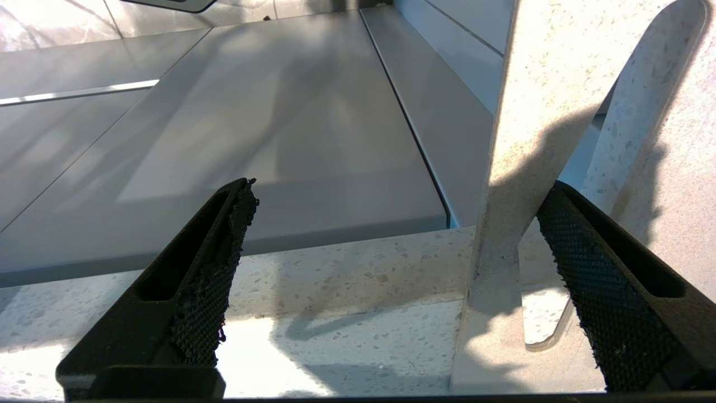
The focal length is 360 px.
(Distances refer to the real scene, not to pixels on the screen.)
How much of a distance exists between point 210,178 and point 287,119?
107mm

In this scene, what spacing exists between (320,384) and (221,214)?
12.4 centimetres

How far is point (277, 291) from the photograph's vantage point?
0.161 meters

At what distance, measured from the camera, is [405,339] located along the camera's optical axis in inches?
6.54

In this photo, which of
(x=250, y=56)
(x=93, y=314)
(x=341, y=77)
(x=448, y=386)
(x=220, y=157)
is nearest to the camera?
(x=93, y=314)

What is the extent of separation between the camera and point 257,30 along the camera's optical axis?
67.3 centimetres

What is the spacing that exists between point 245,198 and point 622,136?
12.5cm

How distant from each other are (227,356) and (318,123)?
22.7cm

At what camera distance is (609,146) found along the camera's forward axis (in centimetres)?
12.4

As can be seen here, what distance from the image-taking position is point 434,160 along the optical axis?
26.9cm

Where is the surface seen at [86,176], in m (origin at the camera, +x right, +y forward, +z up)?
(-0.226, 0.298, 0.023)

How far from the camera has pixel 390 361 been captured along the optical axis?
0.177 metres

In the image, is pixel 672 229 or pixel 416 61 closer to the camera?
pixel 672 229

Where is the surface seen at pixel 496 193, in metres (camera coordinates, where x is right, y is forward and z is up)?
(0.041, 0.107, 0.003)

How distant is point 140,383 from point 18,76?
2.504ft

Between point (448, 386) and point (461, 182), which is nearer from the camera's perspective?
point (448, 386)

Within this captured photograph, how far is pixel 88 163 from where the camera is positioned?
1.036 feet

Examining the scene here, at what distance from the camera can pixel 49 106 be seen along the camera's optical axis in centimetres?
44.4

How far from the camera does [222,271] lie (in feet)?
0.309

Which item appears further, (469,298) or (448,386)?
(448,386)

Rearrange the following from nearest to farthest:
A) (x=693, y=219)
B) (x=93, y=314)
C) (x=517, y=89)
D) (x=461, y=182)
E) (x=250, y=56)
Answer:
(x=517, y=89) < (x=693, y=219) < (x=93, y=314) < (x=461, y=182) < (x=250, y=56)

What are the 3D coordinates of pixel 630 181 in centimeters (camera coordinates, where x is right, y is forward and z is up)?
(9.1, 11.9, 0.7)

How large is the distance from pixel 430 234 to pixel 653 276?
0.104 meters
